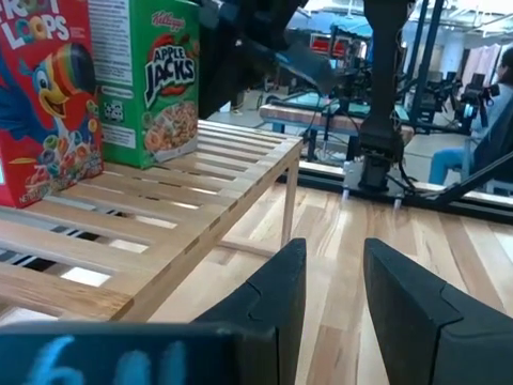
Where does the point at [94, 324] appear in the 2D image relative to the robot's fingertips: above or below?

below

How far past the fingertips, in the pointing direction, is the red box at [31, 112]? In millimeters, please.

about 84 millimeters

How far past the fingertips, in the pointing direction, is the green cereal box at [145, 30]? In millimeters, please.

about 159 millimeters

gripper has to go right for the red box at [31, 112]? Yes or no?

no

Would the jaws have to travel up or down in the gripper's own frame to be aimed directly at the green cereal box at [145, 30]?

up

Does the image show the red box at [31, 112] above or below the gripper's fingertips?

above

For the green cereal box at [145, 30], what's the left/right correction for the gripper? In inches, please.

left 4.8 inches

